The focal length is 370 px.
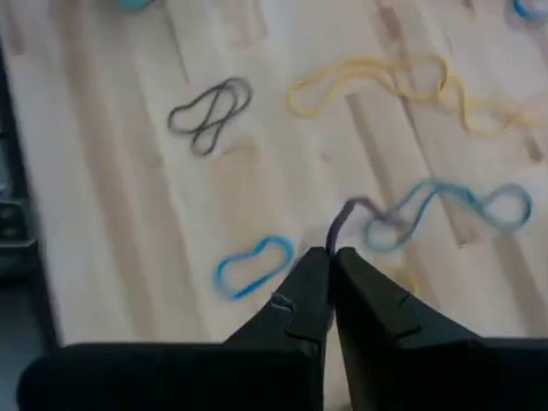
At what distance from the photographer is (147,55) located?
1.222 feet

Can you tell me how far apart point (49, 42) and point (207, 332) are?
0.339 m

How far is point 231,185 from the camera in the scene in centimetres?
33.7

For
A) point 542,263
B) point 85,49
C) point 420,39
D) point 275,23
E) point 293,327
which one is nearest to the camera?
point 293,327

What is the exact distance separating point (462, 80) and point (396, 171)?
9.6 cm

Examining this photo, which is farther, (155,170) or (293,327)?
(155,170)

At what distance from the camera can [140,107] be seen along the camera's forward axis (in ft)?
1.205

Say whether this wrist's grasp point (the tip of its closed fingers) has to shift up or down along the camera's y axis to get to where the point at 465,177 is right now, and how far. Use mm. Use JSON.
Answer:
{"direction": "up", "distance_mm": 40}

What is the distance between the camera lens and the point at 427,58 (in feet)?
1.016

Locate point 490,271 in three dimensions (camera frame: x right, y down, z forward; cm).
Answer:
(17.1, 5.2, 28.0)

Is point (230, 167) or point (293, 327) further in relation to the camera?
point (230, 167)

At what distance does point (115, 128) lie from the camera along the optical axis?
37.1 cm

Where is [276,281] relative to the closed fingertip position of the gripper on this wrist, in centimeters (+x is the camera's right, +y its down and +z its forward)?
(-1.6, 4.7, 21.0)

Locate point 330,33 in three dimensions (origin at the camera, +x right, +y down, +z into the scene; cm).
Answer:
(5.2, -15.6, 33.2)

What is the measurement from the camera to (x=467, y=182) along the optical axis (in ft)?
0.956

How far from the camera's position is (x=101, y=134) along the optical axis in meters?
0.374

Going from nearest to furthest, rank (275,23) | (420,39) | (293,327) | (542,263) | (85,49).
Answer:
(293,327), (542,263), (420,39), (275,23), (85,49)

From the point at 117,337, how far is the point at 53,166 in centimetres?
18.0

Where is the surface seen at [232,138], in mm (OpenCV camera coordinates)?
(-37, -61, 342)

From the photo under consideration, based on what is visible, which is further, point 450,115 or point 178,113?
point 178,113

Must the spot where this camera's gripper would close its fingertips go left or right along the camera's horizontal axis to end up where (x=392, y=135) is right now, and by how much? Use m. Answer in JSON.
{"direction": "right", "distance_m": 0.082}

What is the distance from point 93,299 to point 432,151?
0.331 meters

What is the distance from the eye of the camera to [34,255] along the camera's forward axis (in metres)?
0.364

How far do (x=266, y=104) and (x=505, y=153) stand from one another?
207 millimetres

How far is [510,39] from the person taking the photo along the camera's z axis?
11.63 inches

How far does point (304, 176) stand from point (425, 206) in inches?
4.11

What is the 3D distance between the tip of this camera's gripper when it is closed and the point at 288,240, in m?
0.212
